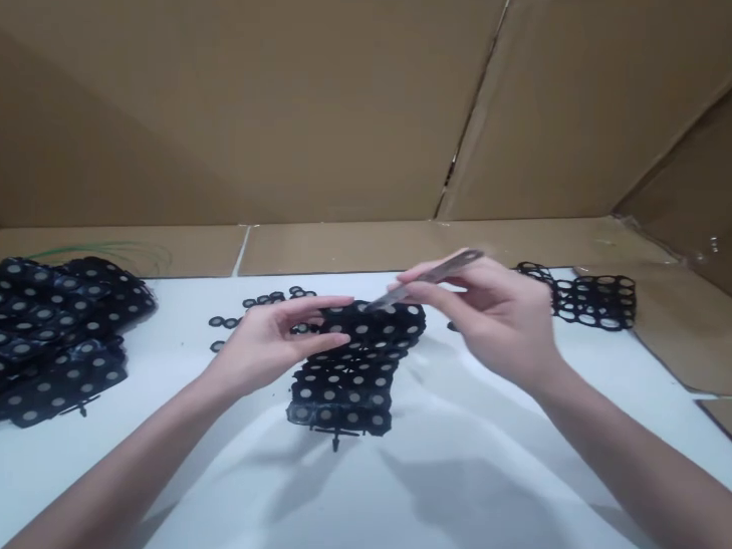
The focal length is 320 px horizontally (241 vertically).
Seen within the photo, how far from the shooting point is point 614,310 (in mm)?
441

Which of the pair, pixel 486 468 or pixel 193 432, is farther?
pixel 486 468

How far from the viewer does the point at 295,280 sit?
0.459 metres

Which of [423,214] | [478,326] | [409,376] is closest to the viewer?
[478,326]

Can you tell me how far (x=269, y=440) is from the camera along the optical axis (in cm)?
28.3

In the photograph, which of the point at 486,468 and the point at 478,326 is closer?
the point at 478,326

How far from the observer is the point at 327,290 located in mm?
444

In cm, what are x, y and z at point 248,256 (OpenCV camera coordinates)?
(-18.8, -3.8, 49.4)

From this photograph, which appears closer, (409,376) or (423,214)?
(409,376)

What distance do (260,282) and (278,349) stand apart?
0.261 meters

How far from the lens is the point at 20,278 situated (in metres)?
0.294

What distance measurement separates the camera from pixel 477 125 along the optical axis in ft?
1.544

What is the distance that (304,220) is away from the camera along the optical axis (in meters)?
0.581

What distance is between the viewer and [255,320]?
22.3 cm

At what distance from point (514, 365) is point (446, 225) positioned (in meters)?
0.465

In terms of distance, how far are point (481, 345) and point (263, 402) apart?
0.243 m

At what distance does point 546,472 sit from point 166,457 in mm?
297

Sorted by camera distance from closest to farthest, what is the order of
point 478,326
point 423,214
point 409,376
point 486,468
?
point 478,326, point 486,468, point 409,376, point 423,214

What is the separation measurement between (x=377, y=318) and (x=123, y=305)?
30.6 cm

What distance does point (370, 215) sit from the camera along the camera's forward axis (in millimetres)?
591

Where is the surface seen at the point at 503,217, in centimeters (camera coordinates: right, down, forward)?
(25.5, -14.3, 61.8)

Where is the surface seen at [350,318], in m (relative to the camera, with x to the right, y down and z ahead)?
(-0.013, 0.047, 0.258)

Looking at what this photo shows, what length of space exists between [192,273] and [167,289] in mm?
50
